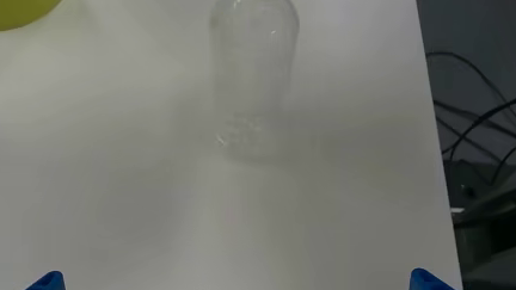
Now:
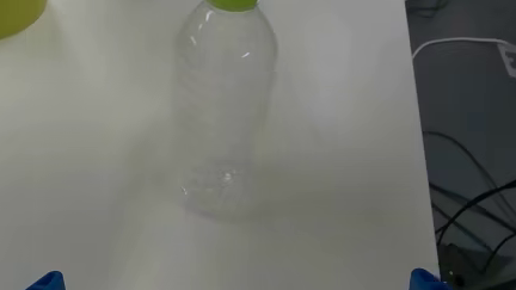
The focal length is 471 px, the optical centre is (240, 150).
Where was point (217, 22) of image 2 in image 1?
[247, 6]
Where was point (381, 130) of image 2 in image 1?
[390, 69]
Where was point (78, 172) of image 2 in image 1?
[128, 136]
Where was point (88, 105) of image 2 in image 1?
[126, 74]
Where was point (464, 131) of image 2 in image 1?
[471, 48]
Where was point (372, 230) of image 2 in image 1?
[387, 161]
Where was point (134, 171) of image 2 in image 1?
[176, 130]
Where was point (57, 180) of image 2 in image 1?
[112, 145]
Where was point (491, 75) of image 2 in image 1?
out of view
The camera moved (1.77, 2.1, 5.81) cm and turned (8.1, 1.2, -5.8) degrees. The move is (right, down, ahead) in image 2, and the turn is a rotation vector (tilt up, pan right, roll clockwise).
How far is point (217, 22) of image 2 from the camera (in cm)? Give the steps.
Match in image 1: (247, 6)
Lens distortion: small
Corrected for the turn = (247, 6) rotated by (-8.1, -1.2, 5.8) degrees = (248, 77)
Disparity in y = 77 - 22 = 55 px
Pixels from centre = 77 - 150 = -73 px
Depth = (focal length * move down - pixels from centre * move ahead) / disparity = (471 * 2.1 - (-73) * 5.81) / 55 = (989.1 - (-424.13)) / 55 = 1413.23 / 55 = 25.7 cm
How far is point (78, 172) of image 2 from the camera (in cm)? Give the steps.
Match in image 1: (128, 136)
Lens distortion: small
Corrected for the turn = (128, 136) rotated by (-8.1, -1.2, 5.8) degrees = (116, 191)
Disparity in x = 116 - 78 = 38 px
Pixels from centre = 116 - 240 = -124 px
Depth = (focal length * move right - pixels from centre * move ahead) / disparity = (471 * 1.77 - (-124) * 5.81) / 38 = (833.67 - (-720.44)) / 38 = 1554.11 / 38 = 40.9 cm
